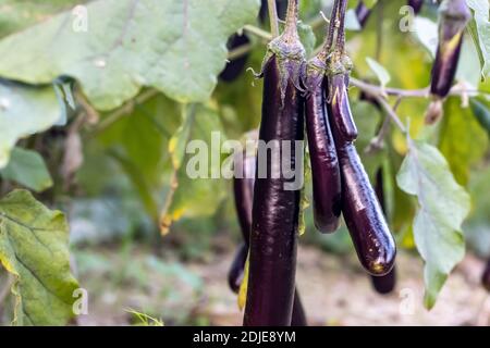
I'd like to know which is nearer the camera: the long purple eggplant seen at (356, 178) or the green leaf seen at (433, 213). long purple eggplant
Q: distance between the green leaf seen at (433, 213) and the long purple eggplant seen at (356, 178) in centimeters? Leave out the unit. 25.2
How long is the long purple eggplant seen at (356, 178), measured along its longest visible side in centimeters? Leave out the unit. 17.7
What's the end-to-end length of the green leaf seen at (433, 213) in centimeters? Leave out the unit. 16.1
